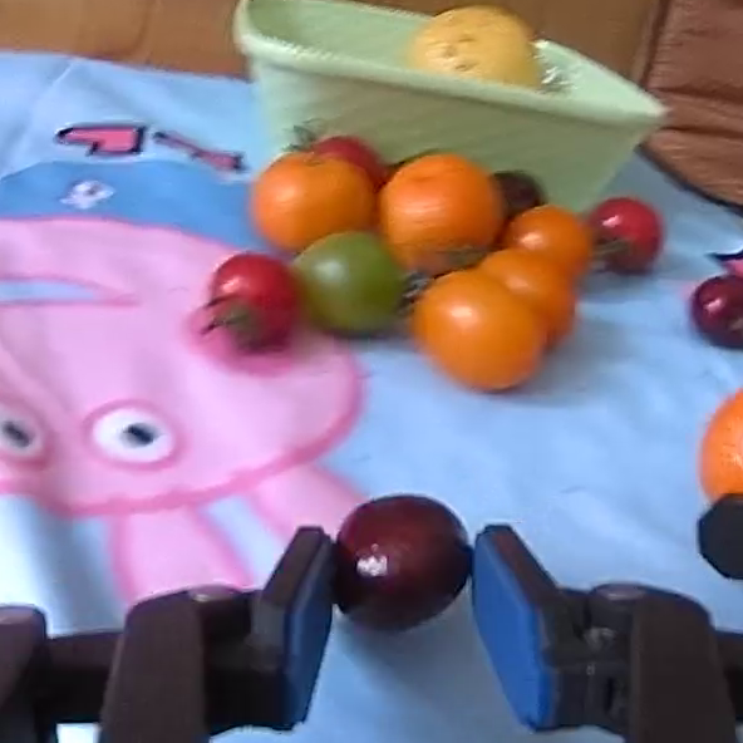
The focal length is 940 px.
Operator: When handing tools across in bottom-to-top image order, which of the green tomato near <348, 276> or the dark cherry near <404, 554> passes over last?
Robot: the green tomato
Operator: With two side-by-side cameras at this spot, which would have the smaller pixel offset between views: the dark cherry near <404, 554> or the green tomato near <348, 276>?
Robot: the green tomato
